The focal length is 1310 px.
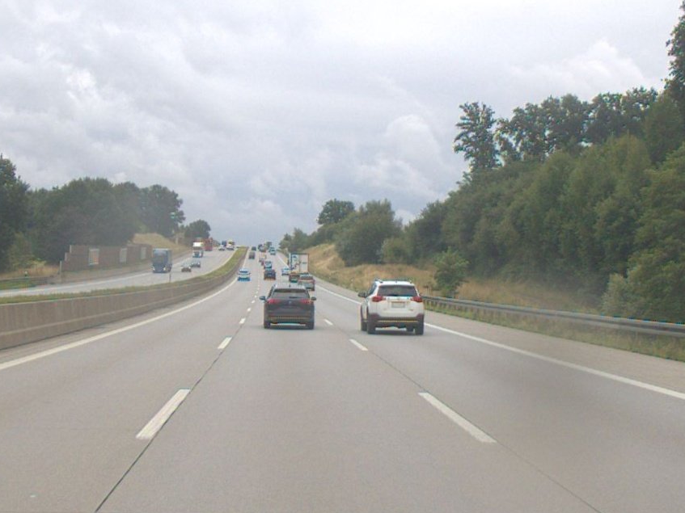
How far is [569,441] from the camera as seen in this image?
43.7ft

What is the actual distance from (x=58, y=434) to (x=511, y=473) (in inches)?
193

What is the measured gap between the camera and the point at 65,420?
14439 millimetres

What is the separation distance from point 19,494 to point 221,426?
4.93 meters

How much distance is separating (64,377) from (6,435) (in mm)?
7948

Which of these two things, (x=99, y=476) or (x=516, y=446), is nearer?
(x=99, y=476)

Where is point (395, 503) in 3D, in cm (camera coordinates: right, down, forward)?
(37, 168, 929)

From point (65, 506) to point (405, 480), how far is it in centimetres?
283

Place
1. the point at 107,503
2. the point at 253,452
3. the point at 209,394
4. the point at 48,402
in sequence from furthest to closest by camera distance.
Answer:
the point at 209,394, the point at 48,402, the point at 253,452, the point at 107,503

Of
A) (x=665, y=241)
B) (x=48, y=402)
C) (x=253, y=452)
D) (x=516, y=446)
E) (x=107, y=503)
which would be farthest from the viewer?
(x=665, y=241)

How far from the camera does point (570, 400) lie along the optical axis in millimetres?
18154

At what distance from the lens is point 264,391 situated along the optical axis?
745 inches

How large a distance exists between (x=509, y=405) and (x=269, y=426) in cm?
434

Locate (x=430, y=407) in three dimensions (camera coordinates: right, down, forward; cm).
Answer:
(113, 185, 1673)

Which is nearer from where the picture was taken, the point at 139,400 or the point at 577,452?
the point at 577,452

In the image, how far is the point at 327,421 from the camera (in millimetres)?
14853

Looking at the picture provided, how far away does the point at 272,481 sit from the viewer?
10311 mm

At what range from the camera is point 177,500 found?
9355 millimetres

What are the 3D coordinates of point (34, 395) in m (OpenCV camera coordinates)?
(-4.17, 1.79, 17.52)

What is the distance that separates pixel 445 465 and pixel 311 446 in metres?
1.74

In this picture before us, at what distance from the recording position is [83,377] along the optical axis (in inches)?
831

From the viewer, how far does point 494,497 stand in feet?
31.7

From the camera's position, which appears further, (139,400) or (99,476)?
(139,400)
